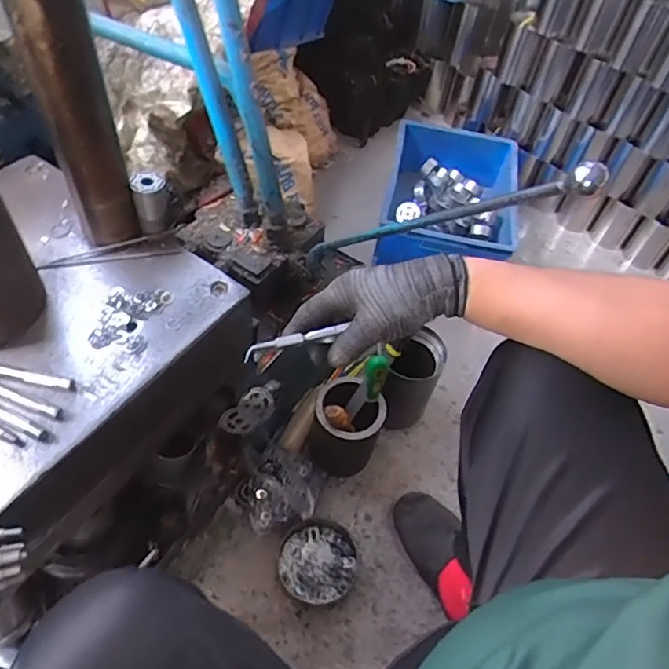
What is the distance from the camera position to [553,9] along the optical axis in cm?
119.7

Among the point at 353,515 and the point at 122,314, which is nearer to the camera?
the point at 122,314

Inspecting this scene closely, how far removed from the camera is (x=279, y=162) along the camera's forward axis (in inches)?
47.45

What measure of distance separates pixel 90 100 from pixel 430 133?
3.380 feet

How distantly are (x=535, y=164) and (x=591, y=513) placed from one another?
3.652ft

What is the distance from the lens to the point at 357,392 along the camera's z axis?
0.911 m

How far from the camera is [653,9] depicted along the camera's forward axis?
3.474 feet

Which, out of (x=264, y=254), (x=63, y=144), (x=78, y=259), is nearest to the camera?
(x=63, y=144)

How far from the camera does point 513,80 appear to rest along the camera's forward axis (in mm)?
1327

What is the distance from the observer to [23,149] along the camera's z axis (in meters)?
0.854

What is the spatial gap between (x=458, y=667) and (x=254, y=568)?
552mm

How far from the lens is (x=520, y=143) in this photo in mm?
1395

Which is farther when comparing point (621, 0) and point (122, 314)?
point (621, 0)

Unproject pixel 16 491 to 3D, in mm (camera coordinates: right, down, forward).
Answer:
(-269, 133, 472)

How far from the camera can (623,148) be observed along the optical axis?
47.86 inches

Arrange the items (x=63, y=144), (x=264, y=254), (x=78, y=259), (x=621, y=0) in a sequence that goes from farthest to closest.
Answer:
(x=621, y=0) > (x=264, y=254) > (x=78, y=259) > (x=63, y=144)

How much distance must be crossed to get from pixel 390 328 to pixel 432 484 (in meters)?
0.569

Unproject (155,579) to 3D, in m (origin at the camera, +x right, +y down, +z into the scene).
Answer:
(-0.136, 0.187, 0.427)

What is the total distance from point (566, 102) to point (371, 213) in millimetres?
536

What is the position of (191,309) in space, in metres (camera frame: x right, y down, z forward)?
(-0.155, -0.027, 0.610)

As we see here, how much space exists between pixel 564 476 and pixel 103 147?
21.45 inches

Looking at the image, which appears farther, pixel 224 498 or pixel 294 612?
pixel 224 498

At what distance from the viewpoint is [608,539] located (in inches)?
18.90
